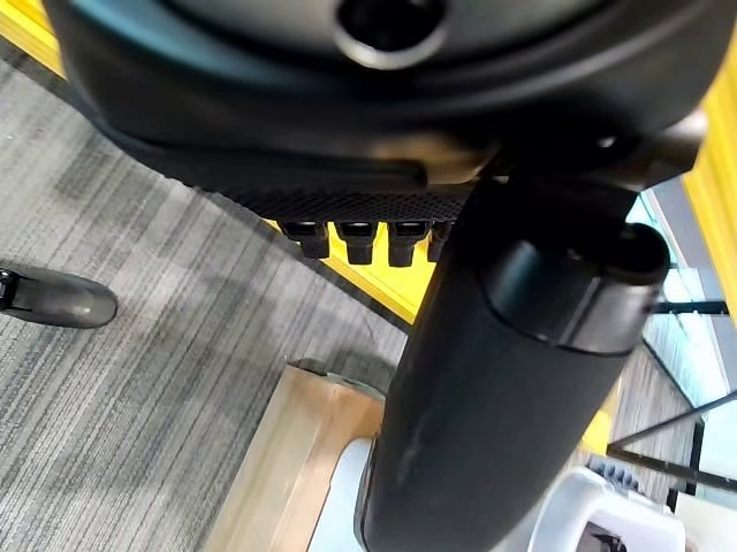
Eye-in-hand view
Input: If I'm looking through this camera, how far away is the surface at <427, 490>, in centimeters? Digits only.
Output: 7.3
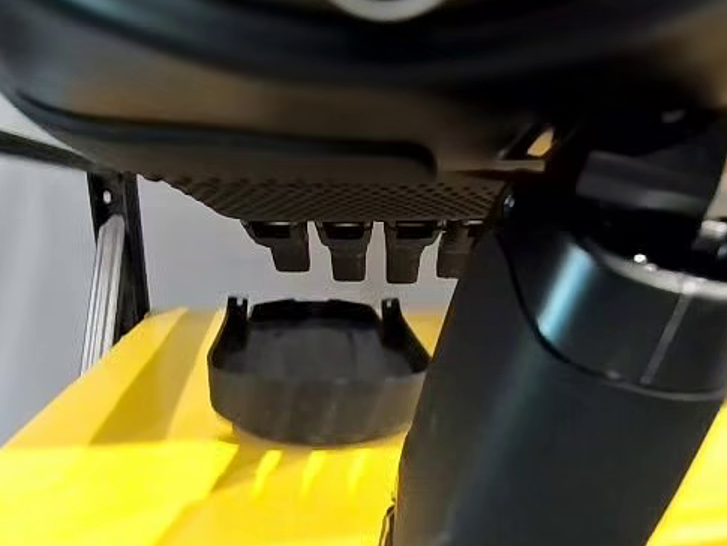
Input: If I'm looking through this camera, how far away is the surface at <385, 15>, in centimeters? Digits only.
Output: 4.9
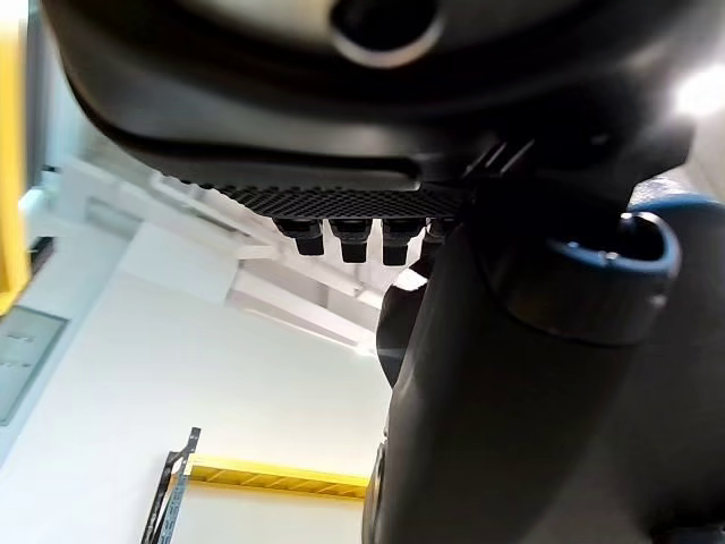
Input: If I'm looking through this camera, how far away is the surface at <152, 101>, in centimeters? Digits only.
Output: 5.5
